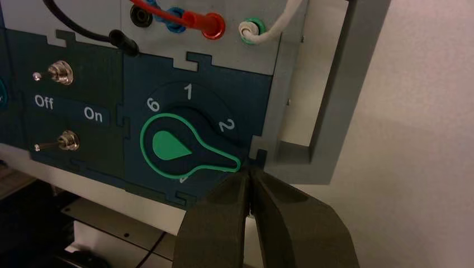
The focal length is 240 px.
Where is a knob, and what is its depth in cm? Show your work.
Pixel: (174, 147)
Edges: (141, 148), (223, 137)
Apparent span = √((223 - 141)² + (148 - 137)²) = 83 px
Real span ≈ 5.2 cm
Depth = focal length · real span / apparent span = 240 · 5.2 / 83 = 15.0 cm
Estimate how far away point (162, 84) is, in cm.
15.4
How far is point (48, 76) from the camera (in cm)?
15.9
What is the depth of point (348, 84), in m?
0.125
